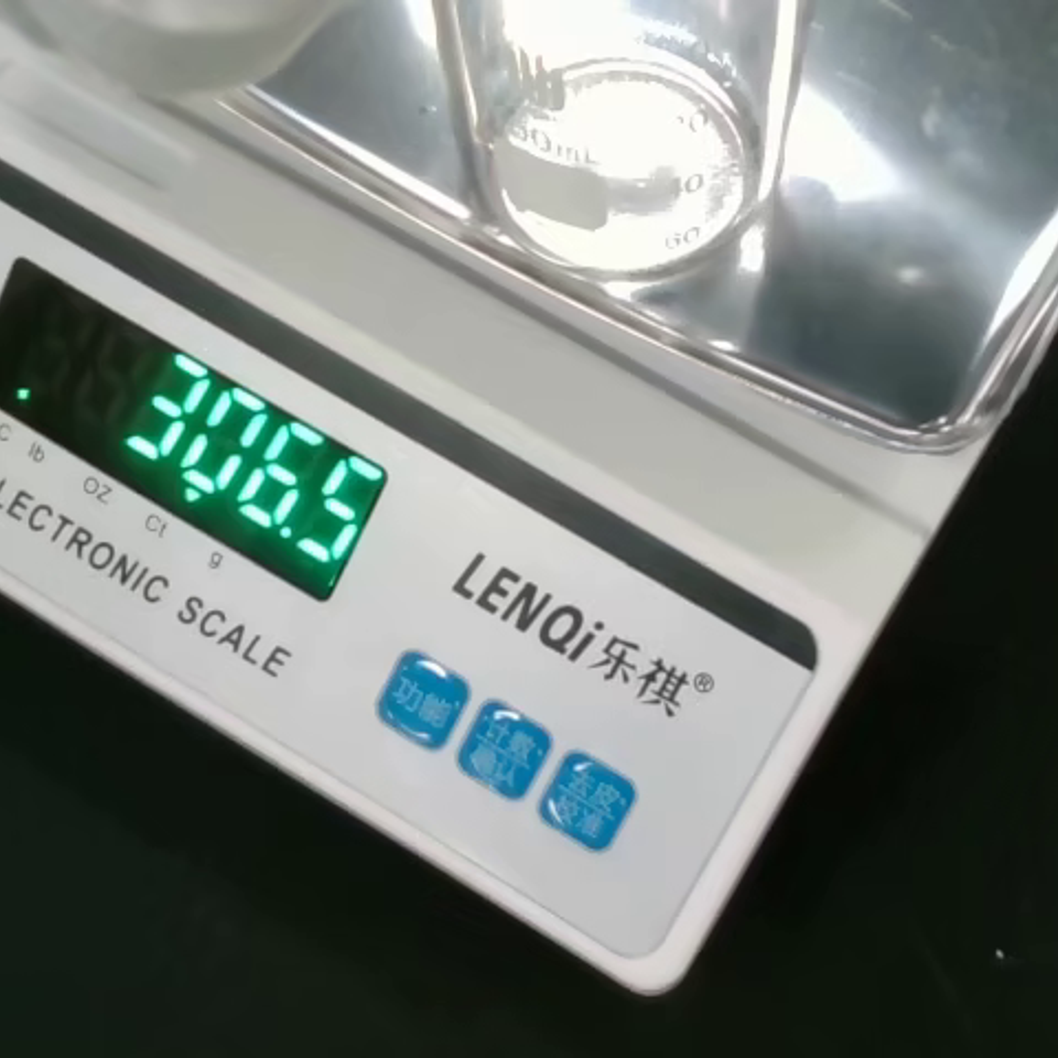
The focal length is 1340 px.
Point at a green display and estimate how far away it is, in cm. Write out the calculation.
Position in the image: (120, 397)
Endpoints: (137, 491), (208, 369)
Span in pixels = √((208 − 137)² + (491 − 369)²) = 141 px
Real span ≈ 2.5 cm
Distance = focal length × real span ÷ span in pixels = 1340 × 2.5 ÷ 141 = 23.8 cm
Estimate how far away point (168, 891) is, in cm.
25.3
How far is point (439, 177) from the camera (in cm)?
21.6
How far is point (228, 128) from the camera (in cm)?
23.4
